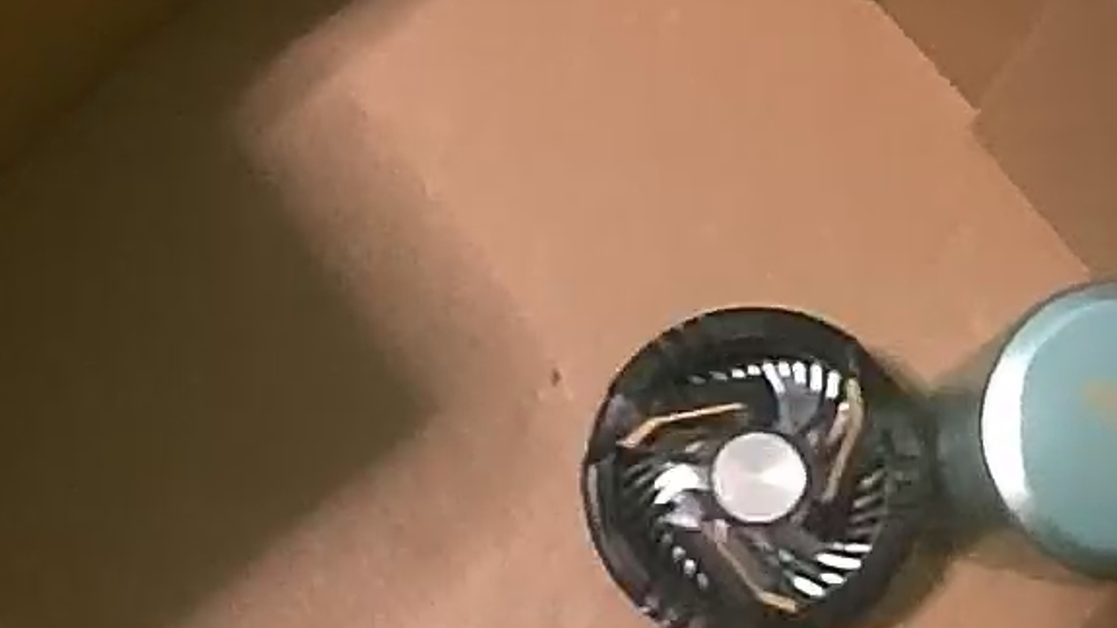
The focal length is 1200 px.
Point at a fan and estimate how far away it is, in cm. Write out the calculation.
Position in the image: (760, 496)
Endpoints: (611, 390), (900, 572)
Span in pixels = √((900 − 611)² + (572 − 390)²) = 342 px
Actual span ≈ 5.6 cm
Distance = focal length × actual span ÷ span in pixels = 1200 × 5.6 ÷ 342 = 19.6 cm
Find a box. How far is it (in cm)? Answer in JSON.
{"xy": [101, 242], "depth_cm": 22.6}
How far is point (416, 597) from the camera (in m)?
0.220
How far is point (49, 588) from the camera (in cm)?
22.3
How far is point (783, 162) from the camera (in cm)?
22.3
